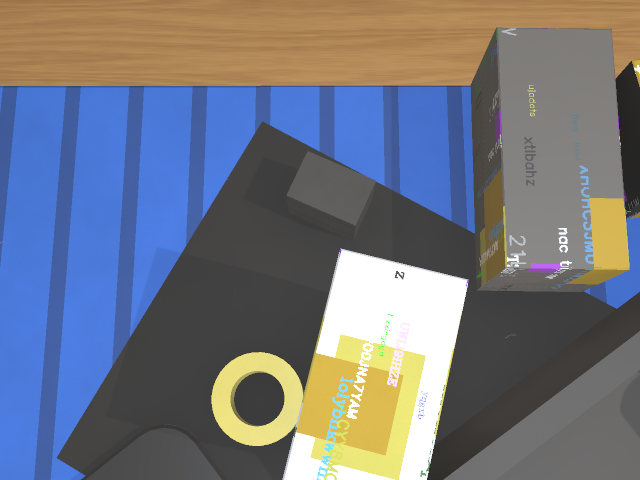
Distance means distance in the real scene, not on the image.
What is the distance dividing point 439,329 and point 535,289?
170mm

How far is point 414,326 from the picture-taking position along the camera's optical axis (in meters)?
0.319

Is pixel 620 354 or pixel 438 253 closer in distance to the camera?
pixel 620 354

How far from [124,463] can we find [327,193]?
0.200 m

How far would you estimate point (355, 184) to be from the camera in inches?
17.61

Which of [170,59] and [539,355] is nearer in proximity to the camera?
[539,355]

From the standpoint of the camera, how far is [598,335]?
422 millimetres

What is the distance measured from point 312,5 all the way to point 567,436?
117.4cm

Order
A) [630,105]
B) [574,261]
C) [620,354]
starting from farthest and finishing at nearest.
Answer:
[630,105] > [574,261] > [620,354]

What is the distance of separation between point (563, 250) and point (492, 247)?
44mm

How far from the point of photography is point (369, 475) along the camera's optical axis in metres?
0.306

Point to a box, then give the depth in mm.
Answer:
(547, 162), 411 mm

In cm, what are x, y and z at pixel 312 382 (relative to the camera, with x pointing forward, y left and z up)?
(31.4, 0.3, -6.0)

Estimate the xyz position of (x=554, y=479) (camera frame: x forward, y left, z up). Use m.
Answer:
(0.447, -0.140, -0.143)

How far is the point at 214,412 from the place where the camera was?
1.448 feet

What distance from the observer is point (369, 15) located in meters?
1.457

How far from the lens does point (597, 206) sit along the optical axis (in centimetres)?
40.5

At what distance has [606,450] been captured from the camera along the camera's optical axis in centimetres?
45.0
